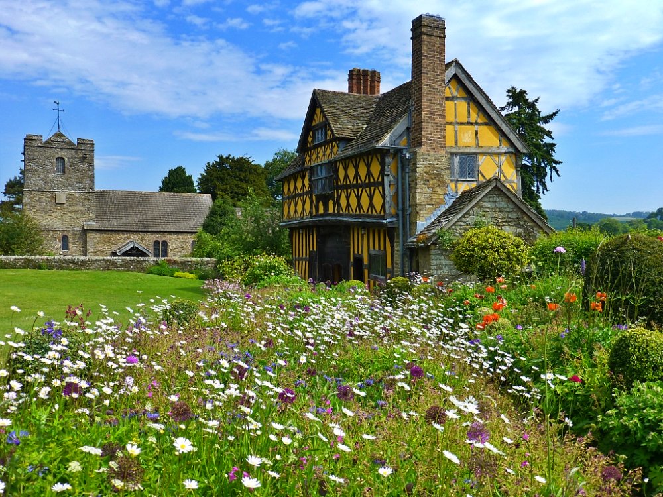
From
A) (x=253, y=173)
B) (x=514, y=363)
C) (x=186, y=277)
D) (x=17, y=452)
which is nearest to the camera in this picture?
(x=17, y=452)

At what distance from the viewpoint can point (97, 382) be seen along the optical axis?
481cm

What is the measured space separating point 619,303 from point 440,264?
278 inches

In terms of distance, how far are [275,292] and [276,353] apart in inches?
263

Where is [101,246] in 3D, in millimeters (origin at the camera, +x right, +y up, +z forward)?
(-19337, 195, 46656)

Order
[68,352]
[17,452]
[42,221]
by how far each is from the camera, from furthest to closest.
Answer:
1. [42,221]
2. [68,352]
3. [17,452]

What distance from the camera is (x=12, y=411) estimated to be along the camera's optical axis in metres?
3.73

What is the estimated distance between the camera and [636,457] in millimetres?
4902

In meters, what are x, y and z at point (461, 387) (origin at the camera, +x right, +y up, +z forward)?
(1.38, -1.48, 5.89)

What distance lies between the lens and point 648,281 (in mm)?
8945

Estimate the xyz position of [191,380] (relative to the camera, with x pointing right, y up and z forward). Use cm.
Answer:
(-131, -123, 518)

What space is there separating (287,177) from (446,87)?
1084 centimetres

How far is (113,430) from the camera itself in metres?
3.67

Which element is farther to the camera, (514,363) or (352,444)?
(514,363)

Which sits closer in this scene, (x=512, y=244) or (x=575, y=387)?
(x=575, y=387)

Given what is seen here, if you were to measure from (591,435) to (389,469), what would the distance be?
7.89 ft

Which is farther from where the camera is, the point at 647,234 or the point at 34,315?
the point at 34,315

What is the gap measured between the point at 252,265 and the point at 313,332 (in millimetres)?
15592

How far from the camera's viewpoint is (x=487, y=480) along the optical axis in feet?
10.8

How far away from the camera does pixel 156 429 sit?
3619mm

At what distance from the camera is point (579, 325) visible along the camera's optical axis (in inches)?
286

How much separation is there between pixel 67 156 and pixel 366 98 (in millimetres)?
34173

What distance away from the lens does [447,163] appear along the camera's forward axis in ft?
57.6
